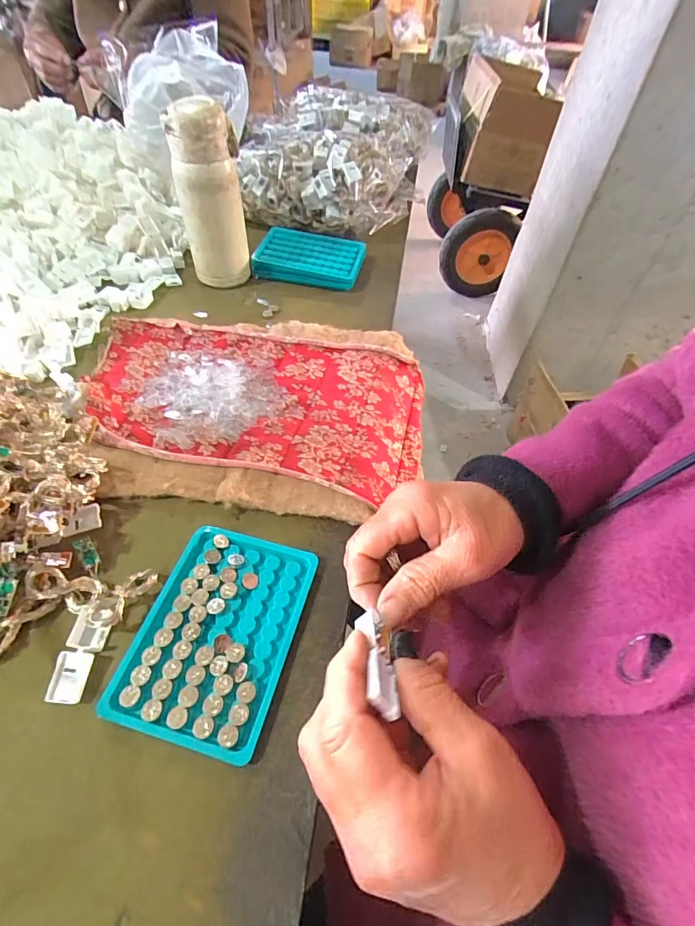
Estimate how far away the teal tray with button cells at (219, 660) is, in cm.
28.2
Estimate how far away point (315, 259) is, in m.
0.552
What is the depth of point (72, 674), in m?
0.257
